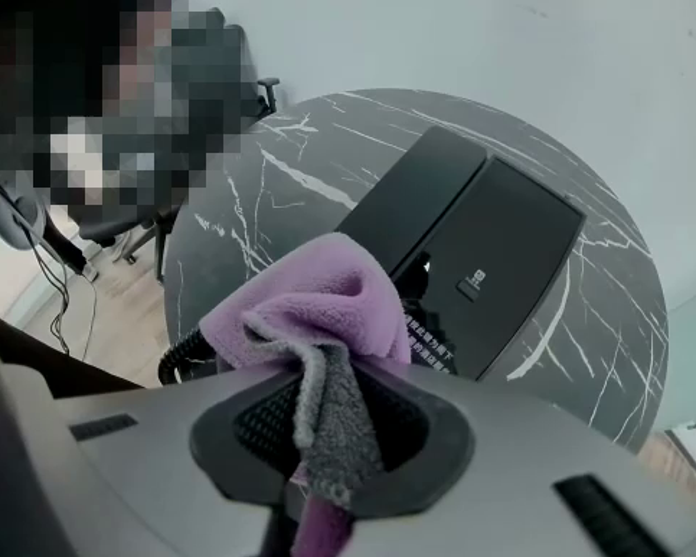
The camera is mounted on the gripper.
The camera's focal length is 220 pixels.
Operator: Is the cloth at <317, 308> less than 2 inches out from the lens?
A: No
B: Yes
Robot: A
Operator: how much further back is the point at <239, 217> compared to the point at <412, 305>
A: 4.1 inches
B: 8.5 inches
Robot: A
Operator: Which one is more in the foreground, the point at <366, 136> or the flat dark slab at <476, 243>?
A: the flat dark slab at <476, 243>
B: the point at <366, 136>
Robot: A
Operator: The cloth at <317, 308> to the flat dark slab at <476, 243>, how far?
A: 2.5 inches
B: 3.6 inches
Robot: B
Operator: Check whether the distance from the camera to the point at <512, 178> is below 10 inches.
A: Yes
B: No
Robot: A
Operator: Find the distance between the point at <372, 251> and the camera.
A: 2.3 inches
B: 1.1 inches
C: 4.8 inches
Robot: C
